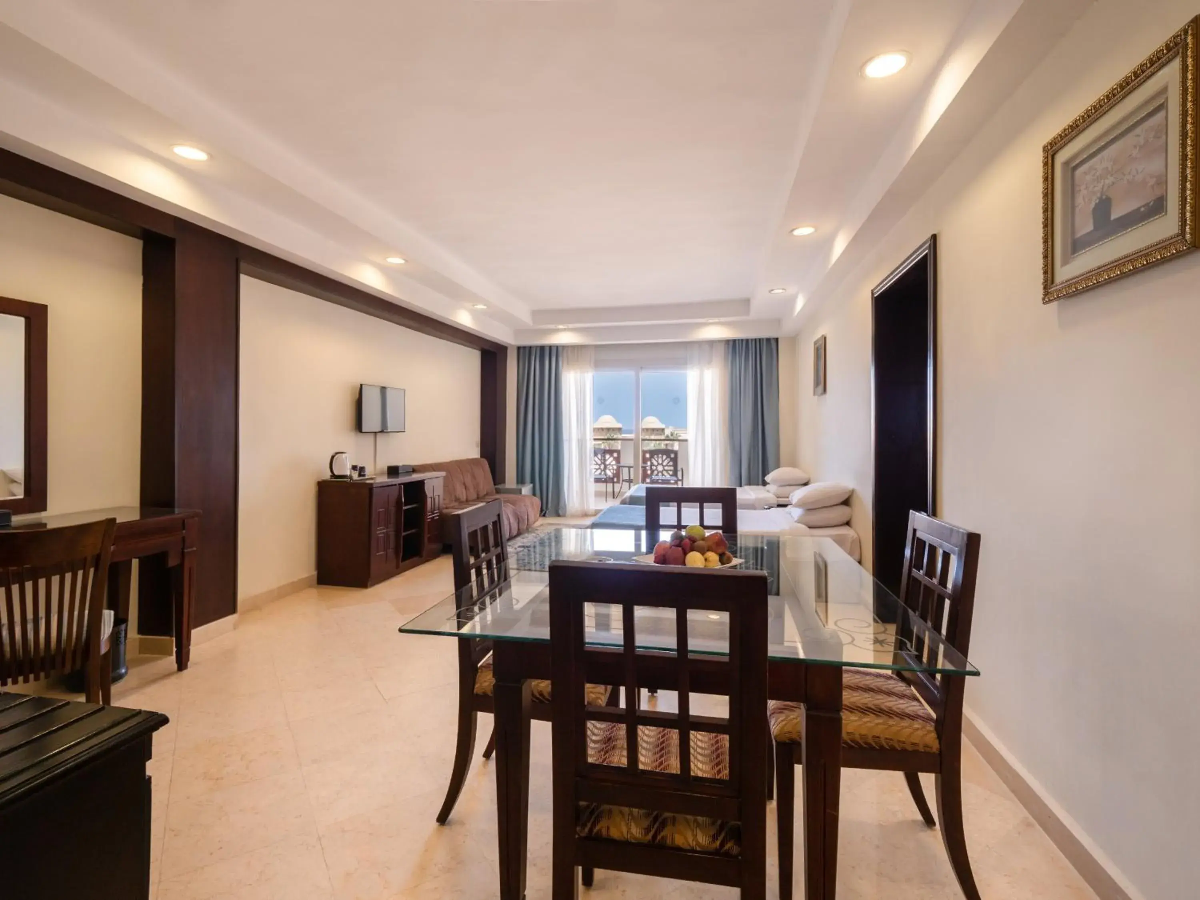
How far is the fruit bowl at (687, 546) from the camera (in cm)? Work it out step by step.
Edges: (640, 557), (734, 557)
Actual span ≈ 29.4 cm
Apparent span = 734 - 640 = 94 px
Focal length ≈ 570 px
Distance from the camera = focal length × actual span / apparent span = 570 × 29.4 / 94 = 178.3 cm
